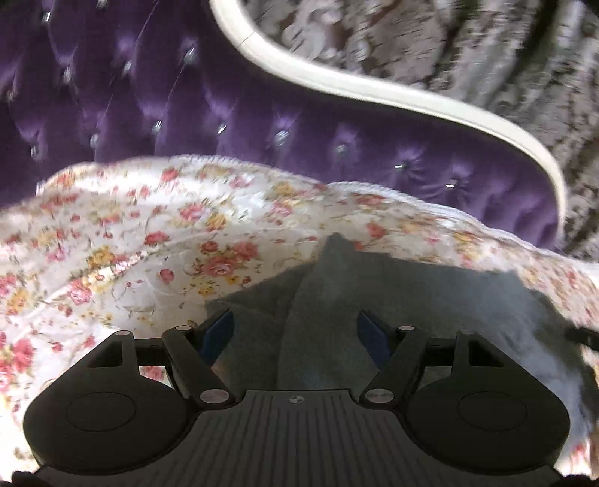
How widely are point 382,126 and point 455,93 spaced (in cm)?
14.9

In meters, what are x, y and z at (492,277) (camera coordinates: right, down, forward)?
(0.239, 0.032, 0.277)

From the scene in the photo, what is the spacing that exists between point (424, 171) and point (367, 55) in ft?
0.698

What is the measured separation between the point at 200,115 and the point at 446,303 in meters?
0.375

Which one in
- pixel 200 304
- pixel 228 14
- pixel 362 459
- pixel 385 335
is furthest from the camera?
pixel 228 14

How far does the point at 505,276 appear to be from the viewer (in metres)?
0.284

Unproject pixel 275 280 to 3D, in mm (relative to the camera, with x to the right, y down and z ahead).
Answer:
(-15, 22, 208)

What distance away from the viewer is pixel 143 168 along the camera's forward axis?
0.919 feet

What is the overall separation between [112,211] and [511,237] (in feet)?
1.981

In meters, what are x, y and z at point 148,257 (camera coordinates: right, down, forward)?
(-0.117, 0.005, 0.204)

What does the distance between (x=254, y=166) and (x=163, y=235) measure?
176mm

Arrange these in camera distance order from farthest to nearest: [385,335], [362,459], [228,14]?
[228,14], [385,335], [362,459]

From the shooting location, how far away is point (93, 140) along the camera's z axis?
1.000ft

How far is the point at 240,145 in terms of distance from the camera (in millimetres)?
369

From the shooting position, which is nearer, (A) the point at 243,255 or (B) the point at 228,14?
(A) the point at 243,255

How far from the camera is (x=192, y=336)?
10.4cm

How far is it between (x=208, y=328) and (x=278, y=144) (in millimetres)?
320

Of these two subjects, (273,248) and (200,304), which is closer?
(200,304)

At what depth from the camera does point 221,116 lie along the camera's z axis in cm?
34.5

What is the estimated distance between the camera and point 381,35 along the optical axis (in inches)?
12.84

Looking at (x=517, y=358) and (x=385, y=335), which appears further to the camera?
(x=517, y=358)

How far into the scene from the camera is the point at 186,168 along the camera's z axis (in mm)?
290

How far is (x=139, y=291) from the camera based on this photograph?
17.8 cm
